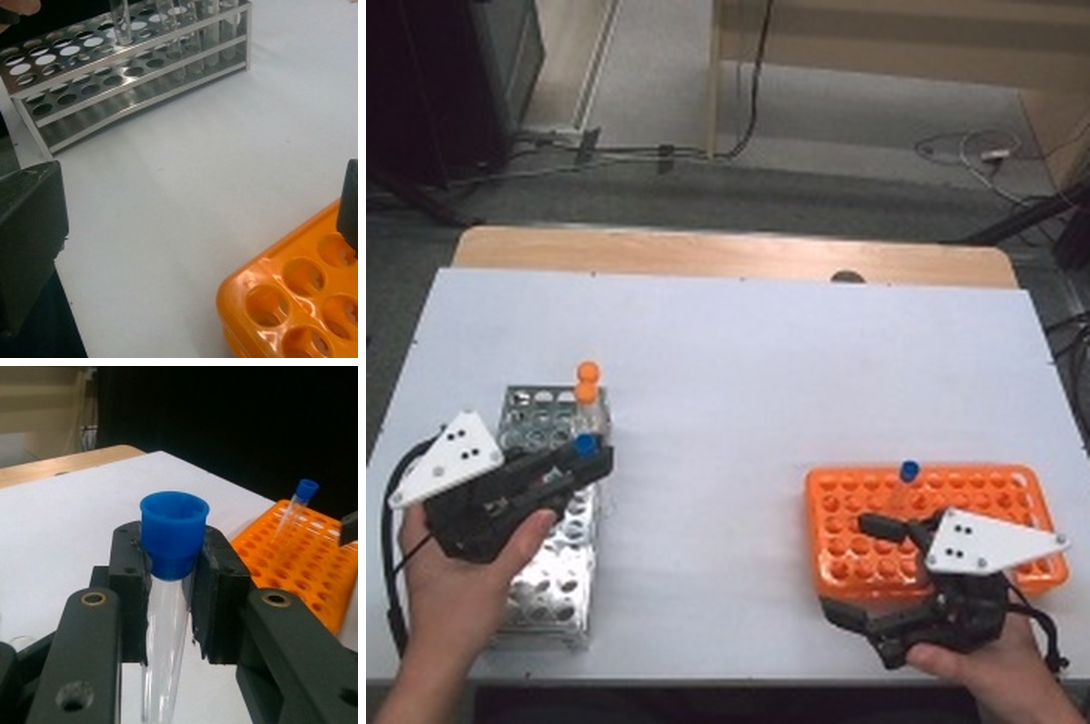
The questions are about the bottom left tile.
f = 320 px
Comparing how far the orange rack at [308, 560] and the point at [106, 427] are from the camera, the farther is the point at [106, 427].
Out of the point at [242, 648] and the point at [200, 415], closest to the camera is the point at [242, 648].
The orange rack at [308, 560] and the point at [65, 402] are 1.75 metres apart.
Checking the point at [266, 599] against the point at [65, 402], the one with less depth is the point at [266, 599].
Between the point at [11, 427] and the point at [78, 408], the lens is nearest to the point at [11, 427].
